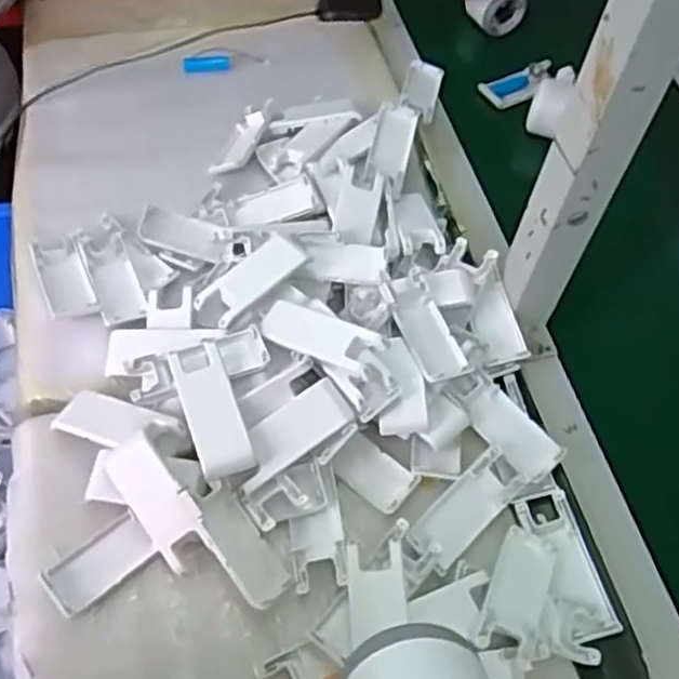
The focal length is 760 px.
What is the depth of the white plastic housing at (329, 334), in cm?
58.5
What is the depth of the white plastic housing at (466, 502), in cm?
56.1
